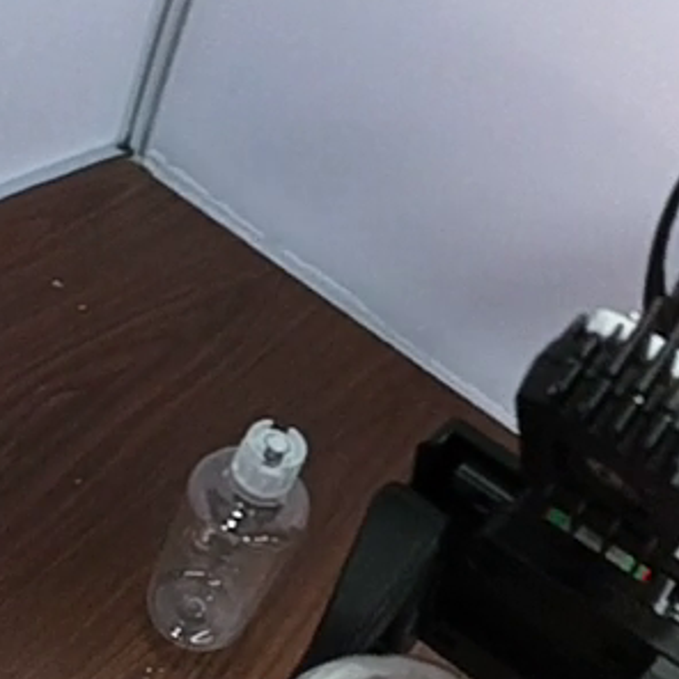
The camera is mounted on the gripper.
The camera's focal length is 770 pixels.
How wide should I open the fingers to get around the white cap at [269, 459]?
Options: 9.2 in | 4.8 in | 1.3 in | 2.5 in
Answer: 1.3 in
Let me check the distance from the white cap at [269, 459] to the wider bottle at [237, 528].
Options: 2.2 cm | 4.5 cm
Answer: 4.5 cm
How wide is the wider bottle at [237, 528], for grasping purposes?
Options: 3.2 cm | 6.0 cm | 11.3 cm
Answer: 6.0 cm
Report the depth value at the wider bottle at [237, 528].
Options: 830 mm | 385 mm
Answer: 385 mm
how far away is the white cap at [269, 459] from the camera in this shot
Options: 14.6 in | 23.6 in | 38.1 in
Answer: 14.6 in
